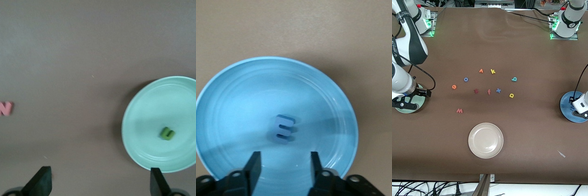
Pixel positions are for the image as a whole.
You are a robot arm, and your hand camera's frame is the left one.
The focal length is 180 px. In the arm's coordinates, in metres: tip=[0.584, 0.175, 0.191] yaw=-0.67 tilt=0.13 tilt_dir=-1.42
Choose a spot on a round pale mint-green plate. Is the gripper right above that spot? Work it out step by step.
Round pale mint-green plate: pixel (187, 94)
Spot straight below the gripper: (98, 117)
Gap right in the image ~ 0.178 m
Gap up in the image ~ 0.041 m
Image right, in the arm's axes = (cos(yaw), sin(yaw)) = (cos(-0.67), sin(-0.67)) = (0.784, -0.621)
Image up, in the arm's axes = (-sin(yaw), cos(yaw)) = (0.621, 0.784)
Move = gap right * image right + gap up * image up = 0.178 * (0.784, -0.621) + 0.041 * (0.621, 0.784) = (0.165, -0.078) m
Target = tip + move = (0.584, 0.175) + (0.165, -0.078) = (0.749, 0.097) m
Length of the move = sqrt(0.165**2 + (-0.078)**2) = 0.183 m
Lined up (within 0.02 m)? 0.183 >= 0.02, so no
